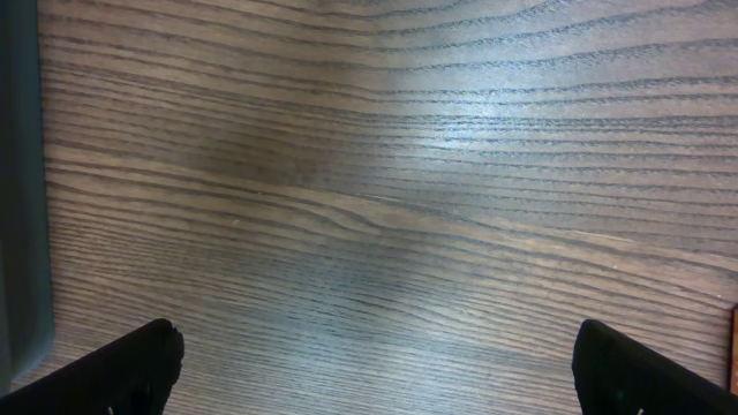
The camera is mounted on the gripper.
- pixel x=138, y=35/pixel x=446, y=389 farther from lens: Pixel x=446, y=389.
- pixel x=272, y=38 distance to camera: 6.7 in.
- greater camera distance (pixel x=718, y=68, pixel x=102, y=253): Pixel x=102, y=253.
